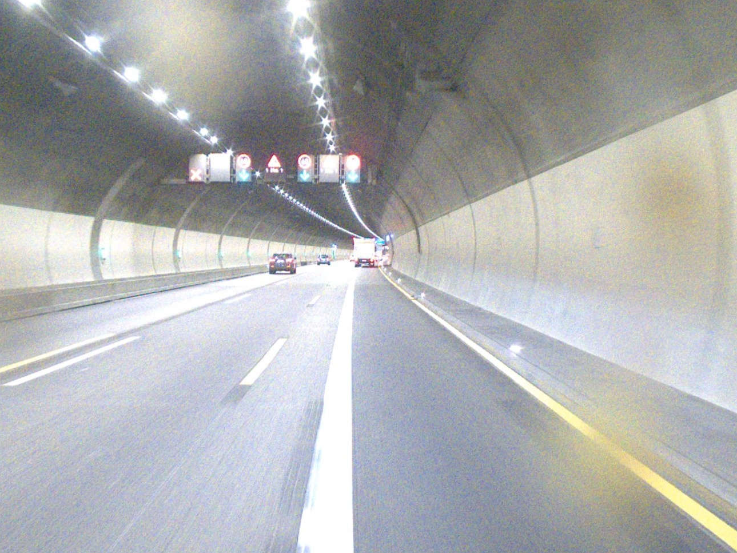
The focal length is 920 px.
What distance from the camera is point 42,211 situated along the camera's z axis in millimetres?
37572

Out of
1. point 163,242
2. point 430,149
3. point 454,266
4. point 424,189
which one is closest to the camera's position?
point 430,149

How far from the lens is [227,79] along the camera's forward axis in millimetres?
36677

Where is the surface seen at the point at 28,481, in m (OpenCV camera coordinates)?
(-2.23, 1.28, 6.08)

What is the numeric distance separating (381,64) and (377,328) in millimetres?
9114

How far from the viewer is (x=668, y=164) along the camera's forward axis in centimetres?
1122

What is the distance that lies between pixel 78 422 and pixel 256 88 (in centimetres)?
3213

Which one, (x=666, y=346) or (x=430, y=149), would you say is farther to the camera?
(x=430, y=149)

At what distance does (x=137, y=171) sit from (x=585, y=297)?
35.2 metres

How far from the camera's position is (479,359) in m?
13.9

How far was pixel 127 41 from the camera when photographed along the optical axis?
28.8m

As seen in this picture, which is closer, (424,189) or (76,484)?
(76,484)

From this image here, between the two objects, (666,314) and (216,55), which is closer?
(666,314)

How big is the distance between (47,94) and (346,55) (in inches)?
399

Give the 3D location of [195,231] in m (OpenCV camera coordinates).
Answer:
(-13.56, -3.32, 72.13)

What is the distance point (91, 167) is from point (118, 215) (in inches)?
358

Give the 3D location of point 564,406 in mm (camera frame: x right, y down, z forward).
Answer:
(2025, 1285, 9601)

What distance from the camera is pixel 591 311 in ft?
47.8

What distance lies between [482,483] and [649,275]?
6.62 metres

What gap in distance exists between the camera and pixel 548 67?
14.6 metres

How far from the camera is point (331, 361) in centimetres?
1322

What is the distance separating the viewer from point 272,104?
42.7m

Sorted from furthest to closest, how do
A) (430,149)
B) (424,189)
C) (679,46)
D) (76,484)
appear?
(424,189) → (430,149) → (679,46) → (76,484)
